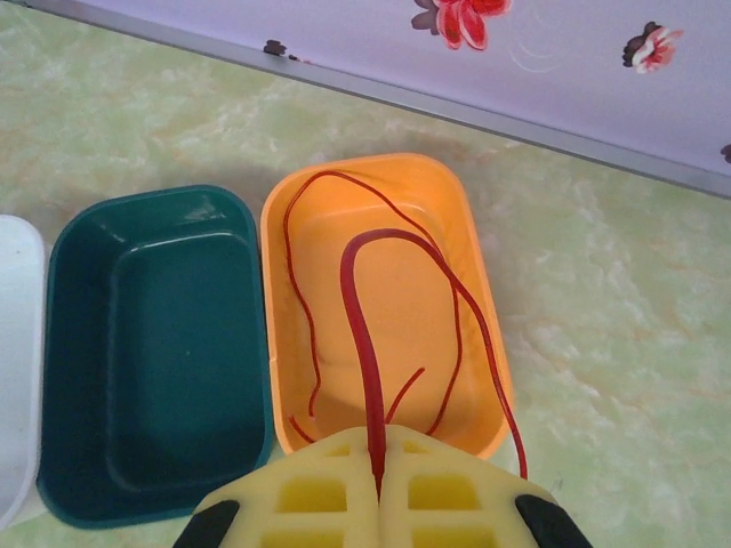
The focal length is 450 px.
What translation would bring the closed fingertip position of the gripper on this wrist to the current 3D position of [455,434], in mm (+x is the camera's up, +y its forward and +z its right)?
(-89, 255, 66)

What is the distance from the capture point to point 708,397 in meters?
0.356

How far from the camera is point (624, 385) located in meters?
0.362

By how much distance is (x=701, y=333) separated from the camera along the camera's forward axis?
37.3 cm

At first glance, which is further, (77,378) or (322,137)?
(322,137)

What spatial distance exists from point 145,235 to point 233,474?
0.222 metres

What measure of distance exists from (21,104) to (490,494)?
0.617 meters

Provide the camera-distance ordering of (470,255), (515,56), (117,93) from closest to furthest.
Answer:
(470,255), (515,56), (117,93)

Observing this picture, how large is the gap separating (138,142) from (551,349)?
450 millimetres

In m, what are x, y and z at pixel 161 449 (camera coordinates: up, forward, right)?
(-0.141, 0.357, -0.167)

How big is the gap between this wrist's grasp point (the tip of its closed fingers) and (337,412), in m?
0.279

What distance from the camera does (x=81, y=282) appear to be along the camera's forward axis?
37.0 cm

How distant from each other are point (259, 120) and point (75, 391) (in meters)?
0.301

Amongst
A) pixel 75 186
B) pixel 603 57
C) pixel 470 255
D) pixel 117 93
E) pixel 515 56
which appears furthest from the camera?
pixel 117 93

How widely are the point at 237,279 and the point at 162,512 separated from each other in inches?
7.43

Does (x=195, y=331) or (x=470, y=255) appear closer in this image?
(x=470, y=255)

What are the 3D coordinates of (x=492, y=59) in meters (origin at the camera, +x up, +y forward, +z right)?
(0.203, 0.416, 0.117)

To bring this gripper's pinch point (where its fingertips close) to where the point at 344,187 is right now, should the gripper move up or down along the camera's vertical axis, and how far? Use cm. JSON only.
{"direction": "up", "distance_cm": 11.2}

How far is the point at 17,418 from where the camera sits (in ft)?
1.207

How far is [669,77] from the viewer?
36.9cm

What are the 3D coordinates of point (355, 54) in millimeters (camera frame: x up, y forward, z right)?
(235, 470, -14)

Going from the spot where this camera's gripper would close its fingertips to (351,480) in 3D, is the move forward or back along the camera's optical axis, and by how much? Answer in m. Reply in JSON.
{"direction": "back", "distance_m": 0.023}

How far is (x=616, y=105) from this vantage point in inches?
16.24

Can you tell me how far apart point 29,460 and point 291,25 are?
0.448 meters

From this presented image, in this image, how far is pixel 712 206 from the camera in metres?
0.410

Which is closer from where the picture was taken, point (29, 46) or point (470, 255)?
point (470, 255)

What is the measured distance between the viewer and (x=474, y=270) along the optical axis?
1.104ft
